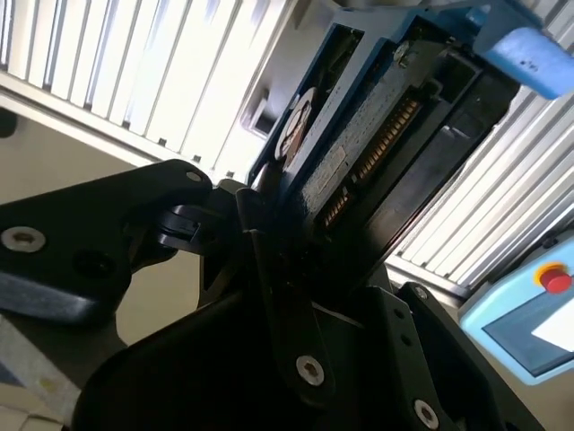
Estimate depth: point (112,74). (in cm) 34.7 cm
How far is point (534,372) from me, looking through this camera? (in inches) 20.6 in
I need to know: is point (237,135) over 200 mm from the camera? yes
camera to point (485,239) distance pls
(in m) 0.447 m
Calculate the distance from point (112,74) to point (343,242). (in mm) 346 mm
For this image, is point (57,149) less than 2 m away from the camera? yes
